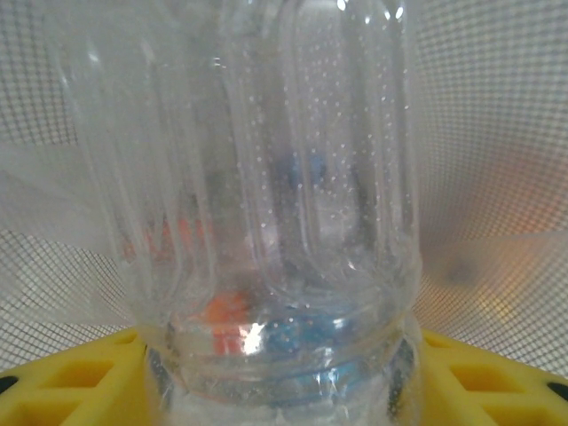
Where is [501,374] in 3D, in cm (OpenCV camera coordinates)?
(4.4, 3.1, 6.8)

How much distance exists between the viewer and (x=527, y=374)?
0.218 ft

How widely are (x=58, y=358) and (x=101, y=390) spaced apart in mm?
18

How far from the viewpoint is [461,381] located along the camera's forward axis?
0.070 metres

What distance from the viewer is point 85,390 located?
0.059 m

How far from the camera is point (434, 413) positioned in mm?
65

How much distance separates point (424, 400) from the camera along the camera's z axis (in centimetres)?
6.9

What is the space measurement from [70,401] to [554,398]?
0.266 feet

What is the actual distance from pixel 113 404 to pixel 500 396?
6.6 centimetres

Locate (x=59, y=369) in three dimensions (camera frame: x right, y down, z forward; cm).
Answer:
(-4.3, 3.0, 6.8)

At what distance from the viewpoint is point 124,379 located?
0.064 m

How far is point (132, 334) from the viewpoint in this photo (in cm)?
8.4

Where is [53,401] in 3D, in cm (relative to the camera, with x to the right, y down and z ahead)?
(-3.8, 3.1, 5.8)

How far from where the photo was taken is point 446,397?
6.0cm

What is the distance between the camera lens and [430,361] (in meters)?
0.071
